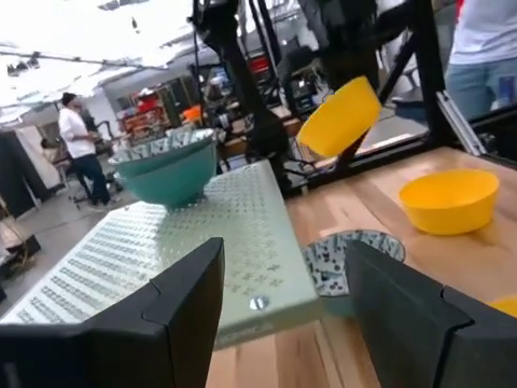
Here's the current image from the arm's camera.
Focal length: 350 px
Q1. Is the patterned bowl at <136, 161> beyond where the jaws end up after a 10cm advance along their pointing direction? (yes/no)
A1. Yes.

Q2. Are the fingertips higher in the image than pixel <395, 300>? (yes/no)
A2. Yes.

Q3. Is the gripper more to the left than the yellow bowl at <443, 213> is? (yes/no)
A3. Yes.

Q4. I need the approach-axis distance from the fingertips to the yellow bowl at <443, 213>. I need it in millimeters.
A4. Around 298mm.

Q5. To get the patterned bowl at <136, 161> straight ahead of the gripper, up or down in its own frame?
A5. Down.

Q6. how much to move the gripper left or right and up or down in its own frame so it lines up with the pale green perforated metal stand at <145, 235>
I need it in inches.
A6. Left: 4.8in, down: 3.8in.

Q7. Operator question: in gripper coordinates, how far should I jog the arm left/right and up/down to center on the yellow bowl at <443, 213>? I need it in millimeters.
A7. Right: 213mm, down: 109mm.

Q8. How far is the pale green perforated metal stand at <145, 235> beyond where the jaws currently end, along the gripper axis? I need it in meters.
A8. Around 0.210m.

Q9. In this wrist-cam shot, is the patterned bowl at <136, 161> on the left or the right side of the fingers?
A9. Left.

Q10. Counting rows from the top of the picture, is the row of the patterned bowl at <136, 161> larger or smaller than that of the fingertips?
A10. Smaller.

